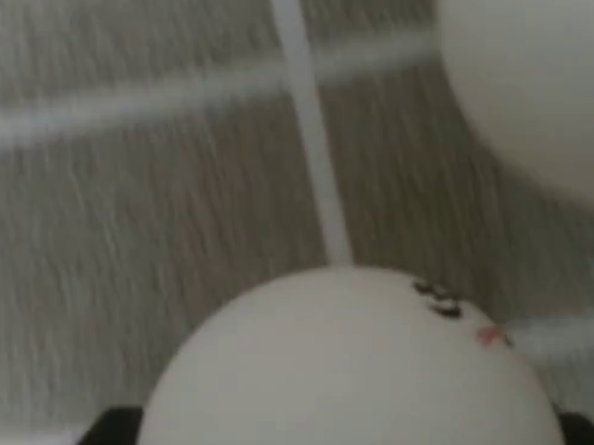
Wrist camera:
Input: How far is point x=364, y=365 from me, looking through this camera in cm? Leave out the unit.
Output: 8.9
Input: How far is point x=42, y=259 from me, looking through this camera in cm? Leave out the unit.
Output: 12.3
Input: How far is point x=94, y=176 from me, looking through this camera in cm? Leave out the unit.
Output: 12.0
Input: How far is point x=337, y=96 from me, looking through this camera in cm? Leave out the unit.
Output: 11.9
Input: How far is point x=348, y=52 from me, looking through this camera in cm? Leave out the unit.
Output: 11.7
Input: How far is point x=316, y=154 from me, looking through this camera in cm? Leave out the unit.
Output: 12.0
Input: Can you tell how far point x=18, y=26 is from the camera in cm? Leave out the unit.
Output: 11.5
